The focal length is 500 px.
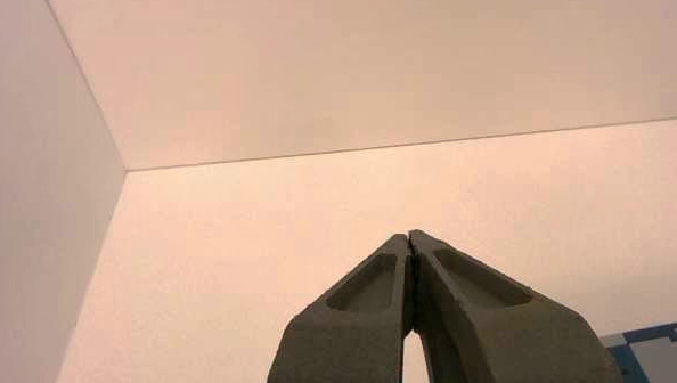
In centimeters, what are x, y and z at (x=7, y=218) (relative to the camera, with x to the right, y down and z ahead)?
(-29.5, 2.3, 46.4)

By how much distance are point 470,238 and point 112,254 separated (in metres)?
0.422

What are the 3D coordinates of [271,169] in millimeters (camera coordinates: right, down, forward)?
(-89, -31, 681)

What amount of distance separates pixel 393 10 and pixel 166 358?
444 millimetres

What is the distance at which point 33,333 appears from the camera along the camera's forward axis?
1.597 feet

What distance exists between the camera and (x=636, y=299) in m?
0.511

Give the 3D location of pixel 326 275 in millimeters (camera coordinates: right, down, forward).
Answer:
(-12, 93, 562)

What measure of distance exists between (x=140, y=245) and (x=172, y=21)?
0.265m

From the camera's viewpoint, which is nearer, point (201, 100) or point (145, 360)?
point (145, 360)

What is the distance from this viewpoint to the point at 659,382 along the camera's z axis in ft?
1.252

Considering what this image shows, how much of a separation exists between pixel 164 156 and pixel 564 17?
55.0cm

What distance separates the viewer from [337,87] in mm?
627

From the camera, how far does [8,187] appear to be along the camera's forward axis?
46.8 cm

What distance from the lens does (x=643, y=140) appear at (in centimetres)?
66.6

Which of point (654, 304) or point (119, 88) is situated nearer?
point (654, 304)

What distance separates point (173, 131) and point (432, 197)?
1.142 feet

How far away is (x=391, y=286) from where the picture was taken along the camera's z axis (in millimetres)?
101

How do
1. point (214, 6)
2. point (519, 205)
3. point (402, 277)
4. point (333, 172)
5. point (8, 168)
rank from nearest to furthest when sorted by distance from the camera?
point (402, 277), point (8, 168), point (214, 6), point (519, 205), point (333, 172)

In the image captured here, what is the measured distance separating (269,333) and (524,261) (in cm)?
29.2

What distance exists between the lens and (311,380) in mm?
72

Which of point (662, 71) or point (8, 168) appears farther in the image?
point (662, 71)

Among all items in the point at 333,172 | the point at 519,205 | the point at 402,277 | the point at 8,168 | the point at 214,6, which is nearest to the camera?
the point at 402,277

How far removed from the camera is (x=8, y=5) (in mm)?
479
